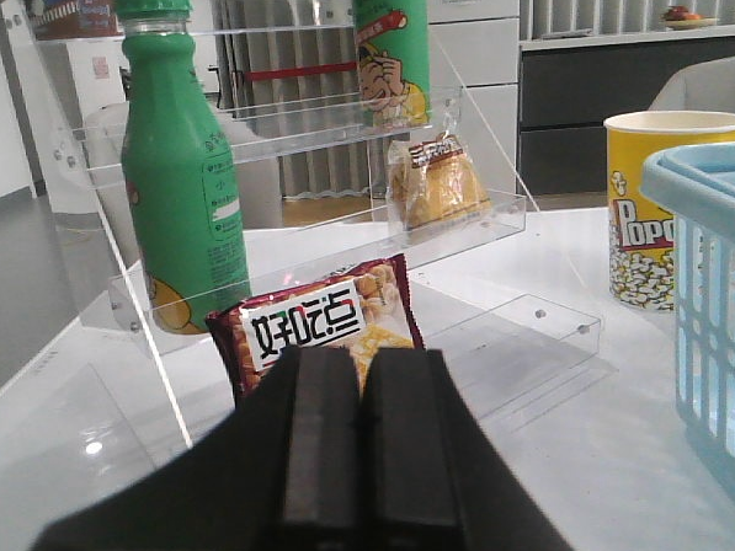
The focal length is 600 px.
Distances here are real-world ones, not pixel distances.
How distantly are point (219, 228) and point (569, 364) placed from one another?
315 millimetres

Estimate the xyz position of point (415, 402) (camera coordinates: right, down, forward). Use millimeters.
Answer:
(7, 20, 95)

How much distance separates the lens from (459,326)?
588mm

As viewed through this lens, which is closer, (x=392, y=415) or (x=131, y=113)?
(x=392, y=415)

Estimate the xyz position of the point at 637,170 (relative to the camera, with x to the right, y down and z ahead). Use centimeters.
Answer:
(24.2, -9.5, 54.4)

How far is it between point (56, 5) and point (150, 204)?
177 millimetres

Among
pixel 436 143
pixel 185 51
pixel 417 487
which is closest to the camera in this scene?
pixel 417 487

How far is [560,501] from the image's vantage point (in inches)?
14.55

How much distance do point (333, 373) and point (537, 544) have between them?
0.154 ft

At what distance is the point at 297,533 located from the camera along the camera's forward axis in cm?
7.2

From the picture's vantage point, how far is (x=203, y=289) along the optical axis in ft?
1.228

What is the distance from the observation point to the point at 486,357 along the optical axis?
1.749 ft

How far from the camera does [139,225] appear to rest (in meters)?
0.367

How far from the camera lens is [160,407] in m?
0.494

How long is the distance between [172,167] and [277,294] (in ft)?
0.314

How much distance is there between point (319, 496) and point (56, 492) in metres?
0.403

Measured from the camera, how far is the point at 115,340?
2.024 ft

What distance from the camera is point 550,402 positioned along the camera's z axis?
0.465 m

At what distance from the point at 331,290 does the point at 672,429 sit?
0.255 m

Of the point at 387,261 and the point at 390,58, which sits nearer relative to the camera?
the point at 387,261

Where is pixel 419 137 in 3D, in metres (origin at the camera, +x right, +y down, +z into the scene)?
(0.047, -0.126, 0.544)

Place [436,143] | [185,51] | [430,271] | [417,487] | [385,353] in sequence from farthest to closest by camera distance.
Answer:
[430,271] > [436,143] > [185,51] > [385,353] > [417,487]

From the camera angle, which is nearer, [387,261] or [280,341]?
[280,341]
